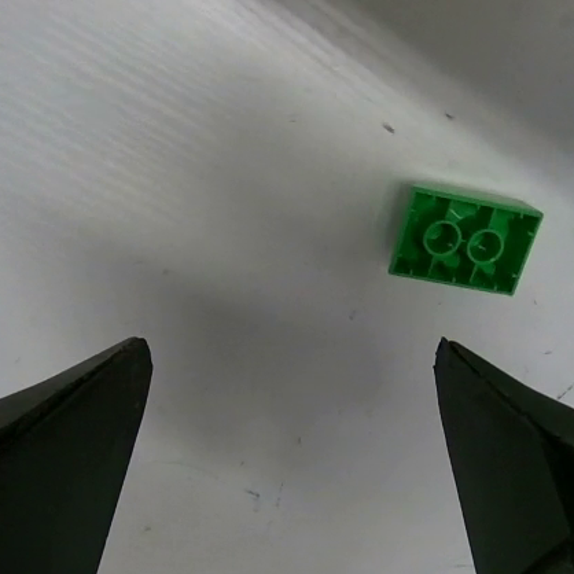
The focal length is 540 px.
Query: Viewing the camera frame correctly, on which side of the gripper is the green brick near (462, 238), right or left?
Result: Right
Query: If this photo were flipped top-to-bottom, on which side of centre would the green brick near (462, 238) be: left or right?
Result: Right
